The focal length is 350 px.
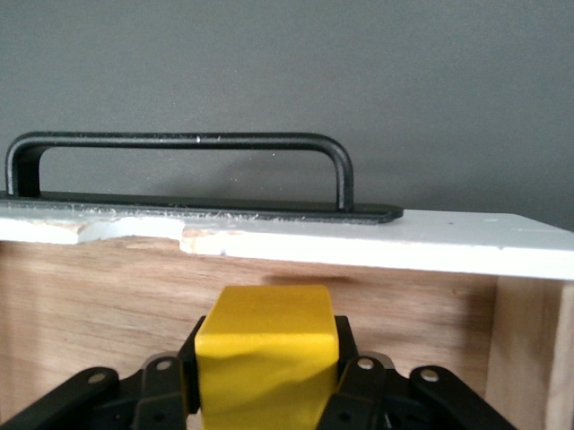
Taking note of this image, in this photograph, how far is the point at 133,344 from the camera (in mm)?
198

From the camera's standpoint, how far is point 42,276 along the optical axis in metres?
0.199

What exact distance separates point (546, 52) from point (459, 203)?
119mm

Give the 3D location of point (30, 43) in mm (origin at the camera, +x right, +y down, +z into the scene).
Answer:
(-224, -149, 297)

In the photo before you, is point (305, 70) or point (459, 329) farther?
point (305, 70)

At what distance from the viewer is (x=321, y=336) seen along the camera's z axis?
4.44 inches

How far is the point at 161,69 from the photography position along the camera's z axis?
0.285 metres

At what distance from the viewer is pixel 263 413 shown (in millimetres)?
116

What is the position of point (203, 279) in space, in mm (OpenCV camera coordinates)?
(-46, 34, 184)

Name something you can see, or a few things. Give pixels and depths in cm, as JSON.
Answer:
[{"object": "block", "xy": [266, 354], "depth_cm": 11.2}, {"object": "panel", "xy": [359, 246], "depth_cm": 10.9}]

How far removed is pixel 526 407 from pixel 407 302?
0.196ft

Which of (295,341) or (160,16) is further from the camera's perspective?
(160,16)

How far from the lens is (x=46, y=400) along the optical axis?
9.9 centimetres

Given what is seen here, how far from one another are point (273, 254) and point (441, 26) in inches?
9.16

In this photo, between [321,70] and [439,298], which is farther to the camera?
[321,70]

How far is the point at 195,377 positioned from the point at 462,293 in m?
0.127

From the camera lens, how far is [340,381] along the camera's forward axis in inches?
4.19

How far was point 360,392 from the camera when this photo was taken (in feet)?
0.320
